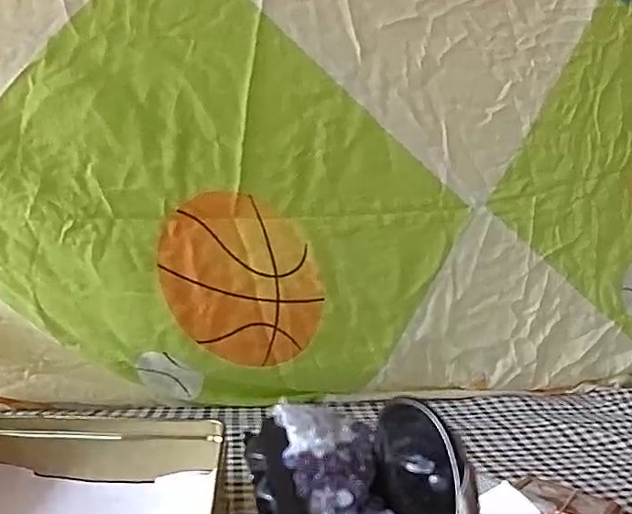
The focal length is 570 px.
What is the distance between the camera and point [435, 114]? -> 55.1 centimeters.
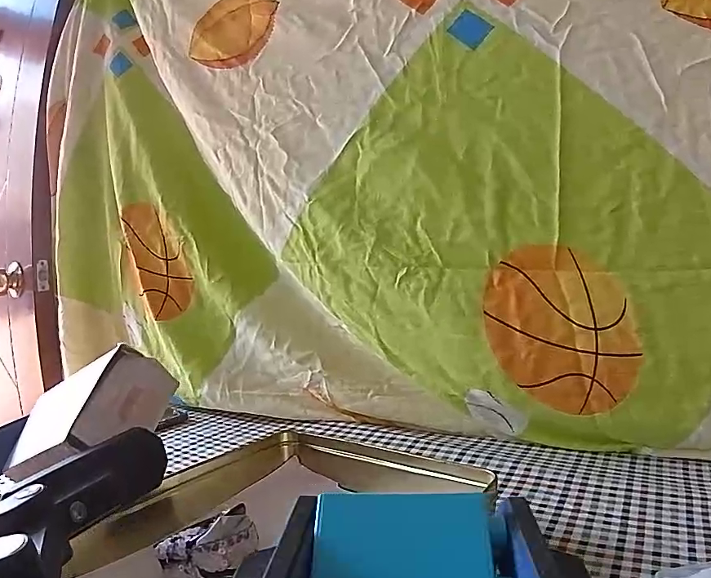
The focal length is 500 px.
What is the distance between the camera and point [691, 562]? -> 24.1 centimeters.
